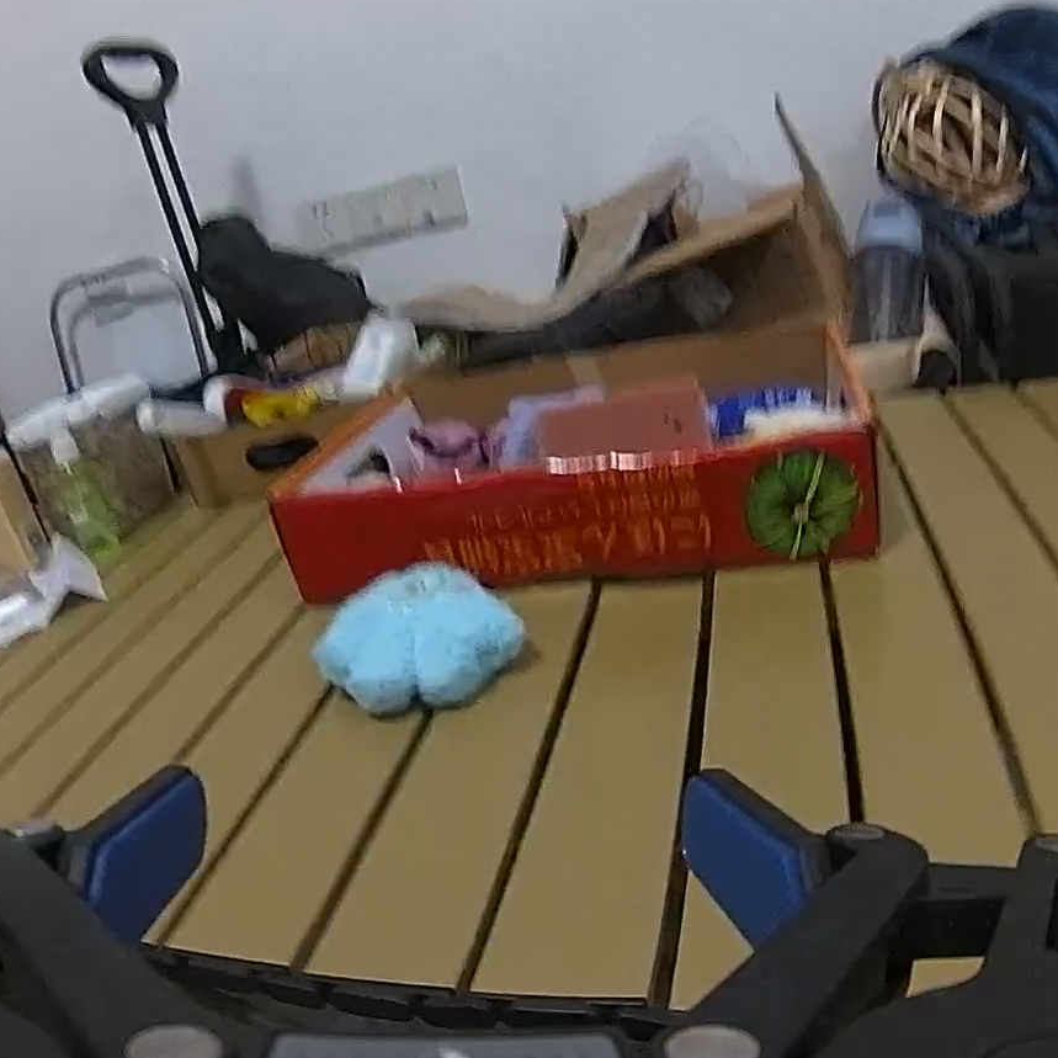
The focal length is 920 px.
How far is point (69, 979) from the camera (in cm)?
6.3
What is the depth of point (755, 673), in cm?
36.5
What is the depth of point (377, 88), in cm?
117.1
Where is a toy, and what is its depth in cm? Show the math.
Pixel: (420, 636)
Opposite edges: (357, 703), (478, 582)
Span in pixels = √((478 - 357)² + (703 - 582)²) = 171 px
Physical span ≈ 8.1 cm
Depth = focal length · physical span / span in pixels = 920 · 8.1 / 171 = 43.6 cm
